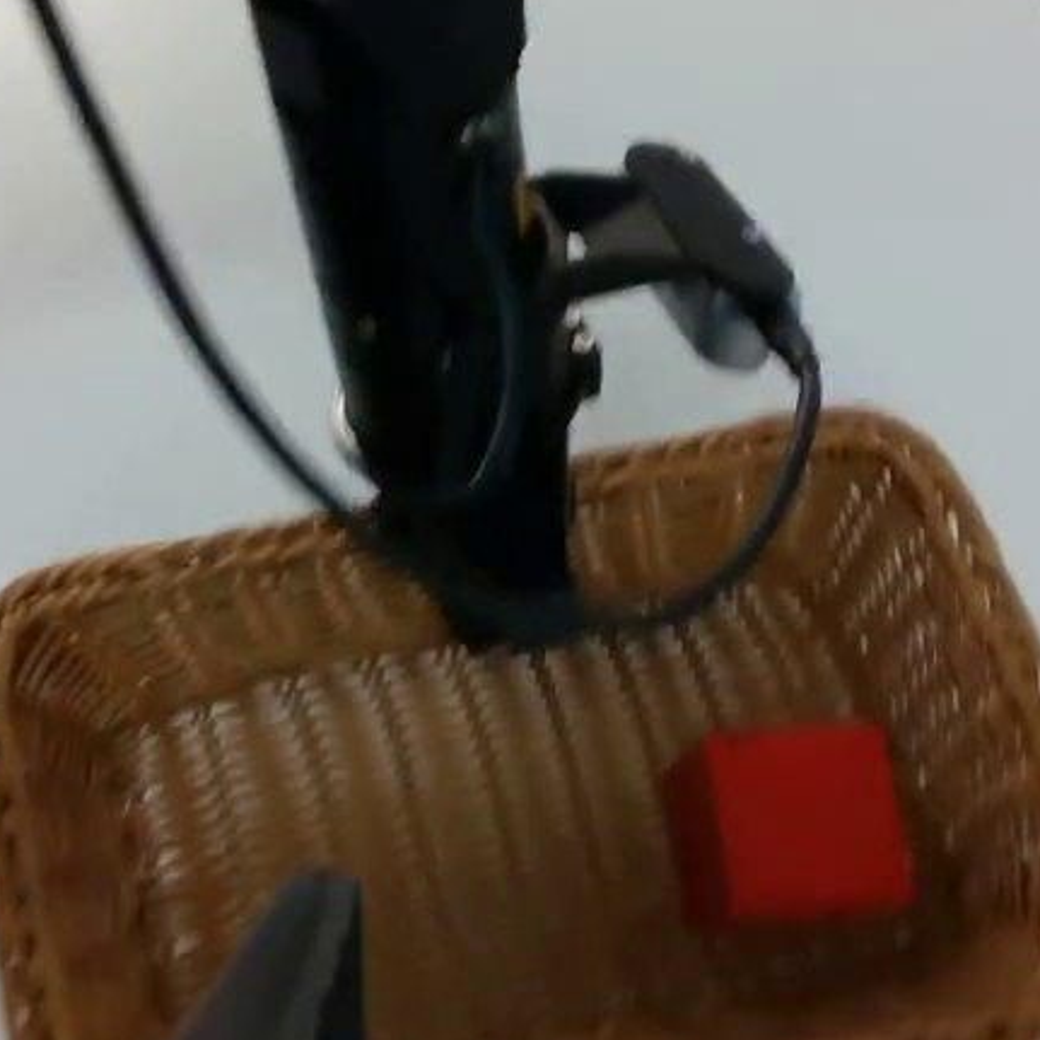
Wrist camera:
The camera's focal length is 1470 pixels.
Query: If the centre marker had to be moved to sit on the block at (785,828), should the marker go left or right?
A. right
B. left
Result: A
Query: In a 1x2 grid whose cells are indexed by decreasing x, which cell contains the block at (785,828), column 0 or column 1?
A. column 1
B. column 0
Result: B
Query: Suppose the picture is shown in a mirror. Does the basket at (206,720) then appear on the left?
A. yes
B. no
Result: B
